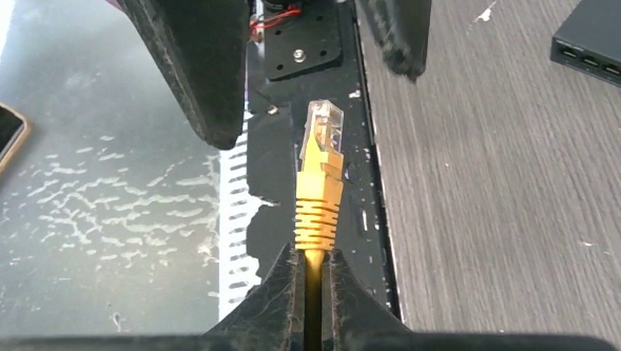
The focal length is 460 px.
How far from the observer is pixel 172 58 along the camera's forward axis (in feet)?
0.409

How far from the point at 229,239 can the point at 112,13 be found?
35.2cm

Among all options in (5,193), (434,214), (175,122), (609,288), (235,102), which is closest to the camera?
(235,102)

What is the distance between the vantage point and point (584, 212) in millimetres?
267

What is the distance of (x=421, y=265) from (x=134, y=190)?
0.264 meters

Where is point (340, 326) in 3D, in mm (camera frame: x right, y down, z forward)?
(5, 27, 79)

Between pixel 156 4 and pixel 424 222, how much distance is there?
228 millimetres

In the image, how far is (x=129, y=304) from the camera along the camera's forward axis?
364mm

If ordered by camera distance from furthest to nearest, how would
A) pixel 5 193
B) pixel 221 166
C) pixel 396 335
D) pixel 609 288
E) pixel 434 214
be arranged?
1. pixel 5 193
2. pixel 221 166
3. pixel 434 214
4. pixel 609 288
5. pixel 396 335

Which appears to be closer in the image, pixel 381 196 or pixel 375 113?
pixel 381 196

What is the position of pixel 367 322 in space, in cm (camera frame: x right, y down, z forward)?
(1.0, 2.7, 8.1)

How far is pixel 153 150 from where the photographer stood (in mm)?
426

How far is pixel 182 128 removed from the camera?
42.3 centimetres

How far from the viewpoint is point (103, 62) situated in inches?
20.21

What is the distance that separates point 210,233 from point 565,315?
0.254 meters

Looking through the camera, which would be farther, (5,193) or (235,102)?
(5,193)

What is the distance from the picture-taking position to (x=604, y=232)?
0.848 feet

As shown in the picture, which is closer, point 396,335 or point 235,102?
point 396,335

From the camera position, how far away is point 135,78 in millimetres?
481

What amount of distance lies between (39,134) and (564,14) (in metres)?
0.514

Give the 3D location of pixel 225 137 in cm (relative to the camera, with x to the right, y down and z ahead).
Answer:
(-2.4, -1.1, 13.2)

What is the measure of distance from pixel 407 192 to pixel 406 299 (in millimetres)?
74

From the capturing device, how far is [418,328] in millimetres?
277
